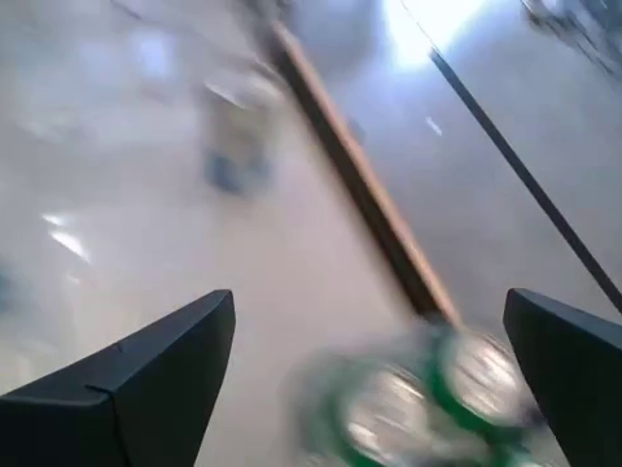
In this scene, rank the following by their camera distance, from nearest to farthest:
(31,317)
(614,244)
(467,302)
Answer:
(31,317)
(467,302)
(614,244)

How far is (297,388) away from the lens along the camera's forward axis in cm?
37.3

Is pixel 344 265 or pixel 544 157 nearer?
pixel 344 265

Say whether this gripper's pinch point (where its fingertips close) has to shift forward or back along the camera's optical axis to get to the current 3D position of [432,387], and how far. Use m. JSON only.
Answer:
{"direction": "forward", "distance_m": 0.163}

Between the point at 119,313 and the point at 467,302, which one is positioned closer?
the point at 119,313

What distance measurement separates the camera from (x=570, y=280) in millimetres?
1671

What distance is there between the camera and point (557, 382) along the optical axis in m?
0.08

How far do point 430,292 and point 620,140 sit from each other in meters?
2.50

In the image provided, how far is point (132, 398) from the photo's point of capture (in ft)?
0.21

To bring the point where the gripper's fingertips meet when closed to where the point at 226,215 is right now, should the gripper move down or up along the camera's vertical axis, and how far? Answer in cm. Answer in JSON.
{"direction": "up", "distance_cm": 3.7}

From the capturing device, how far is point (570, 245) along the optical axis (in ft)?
5.87

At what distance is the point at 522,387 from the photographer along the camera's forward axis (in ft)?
0.92

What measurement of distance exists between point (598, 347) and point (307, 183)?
0.42m

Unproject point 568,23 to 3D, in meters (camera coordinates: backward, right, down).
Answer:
(-2.821, 1.791, -1.458)

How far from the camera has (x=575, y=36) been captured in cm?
274.5

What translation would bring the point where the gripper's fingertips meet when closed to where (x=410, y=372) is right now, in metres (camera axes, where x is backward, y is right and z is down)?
(-0.168, 0.049, 0.074)

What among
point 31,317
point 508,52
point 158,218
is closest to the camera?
point 31,317

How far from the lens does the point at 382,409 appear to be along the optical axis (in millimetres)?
256

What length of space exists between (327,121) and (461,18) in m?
2.48

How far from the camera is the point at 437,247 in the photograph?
1592 millimetres

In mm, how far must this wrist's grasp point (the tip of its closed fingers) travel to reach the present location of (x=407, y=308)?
341

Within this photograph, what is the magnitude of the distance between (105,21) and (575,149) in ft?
7.51

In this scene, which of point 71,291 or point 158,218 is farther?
point 158,218

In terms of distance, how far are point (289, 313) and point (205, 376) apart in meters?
0.32

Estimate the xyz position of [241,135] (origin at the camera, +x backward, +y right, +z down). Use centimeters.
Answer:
(-36.2, -5.8, -8.3)

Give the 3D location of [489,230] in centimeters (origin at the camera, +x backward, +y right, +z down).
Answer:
(-169.7, 73.4, -1.3)

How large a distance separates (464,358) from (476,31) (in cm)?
269.3
